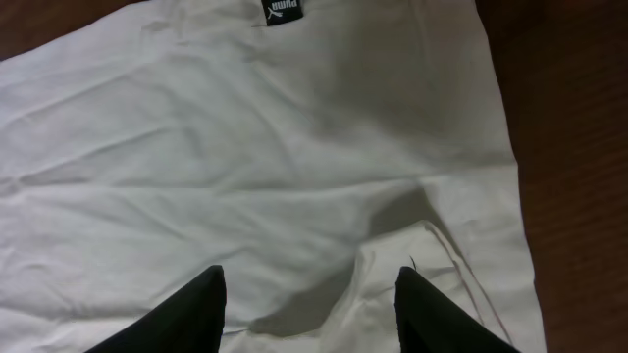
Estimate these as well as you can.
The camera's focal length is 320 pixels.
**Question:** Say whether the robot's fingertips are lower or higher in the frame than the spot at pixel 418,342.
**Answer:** higher

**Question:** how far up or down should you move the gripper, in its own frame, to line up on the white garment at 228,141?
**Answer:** 1.8 centimeters up

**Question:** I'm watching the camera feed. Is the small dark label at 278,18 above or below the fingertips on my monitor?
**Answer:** above

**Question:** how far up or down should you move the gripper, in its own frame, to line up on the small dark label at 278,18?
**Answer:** 7.6 centimeters up

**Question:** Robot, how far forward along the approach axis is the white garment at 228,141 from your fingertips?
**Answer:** 8.7 centimeters

